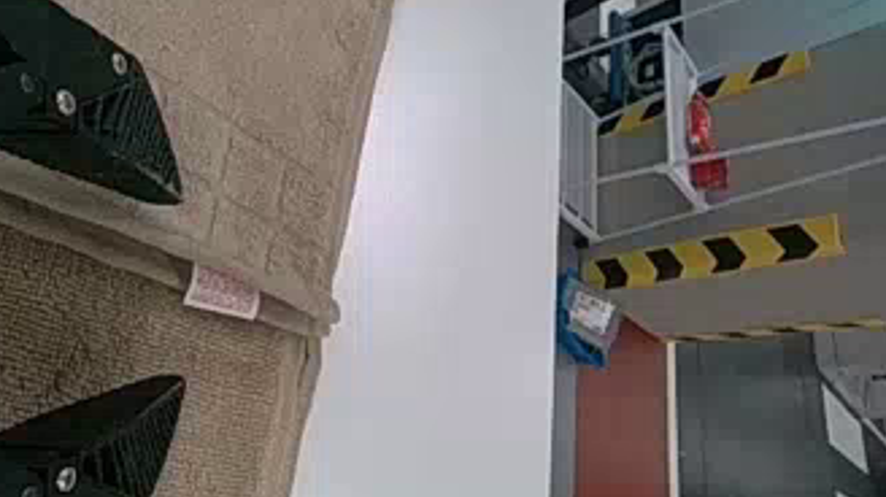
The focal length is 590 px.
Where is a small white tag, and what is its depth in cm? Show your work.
Pixel: (217, 295)
Edge pixels: (192, 284), (256, 303)
Size in pixels = √((256 - 192)² + (303 - 284)²) = 67 px
Actual size ≈ 2.7 cm
Distance = focal length × actual size / size in pixels = 590 × 2.7 / 67 = 23.8 cm
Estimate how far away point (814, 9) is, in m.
1.887
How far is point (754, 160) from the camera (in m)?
1.874
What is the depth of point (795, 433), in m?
4.508
